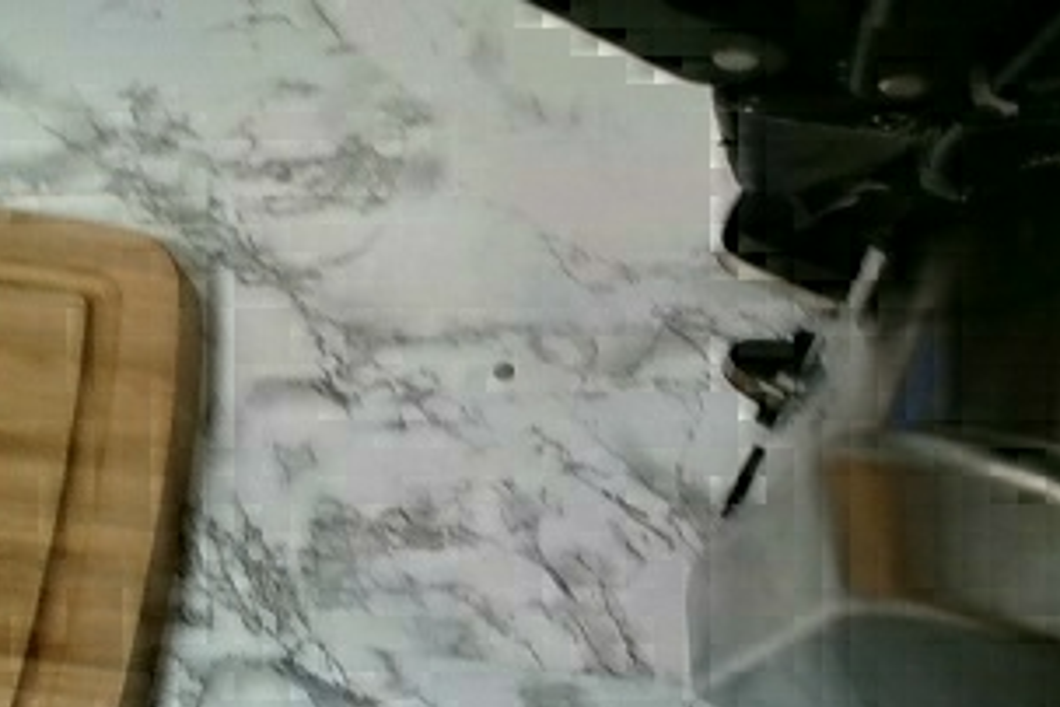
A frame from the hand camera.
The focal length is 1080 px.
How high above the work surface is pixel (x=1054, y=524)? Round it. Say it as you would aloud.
eighteen centimetres
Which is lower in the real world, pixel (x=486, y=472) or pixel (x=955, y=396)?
pixel (x=486, y=472)
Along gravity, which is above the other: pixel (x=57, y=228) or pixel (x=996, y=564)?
pixel (x=996, y=564)
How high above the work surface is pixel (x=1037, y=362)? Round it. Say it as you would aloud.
eighteen centimetres
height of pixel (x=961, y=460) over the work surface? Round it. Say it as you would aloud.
seventeen centimetres
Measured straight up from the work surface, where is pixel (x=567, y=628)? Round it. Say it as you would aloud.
zero centimetres
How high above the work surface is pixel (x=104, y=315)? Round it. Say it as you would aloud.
two centimetres
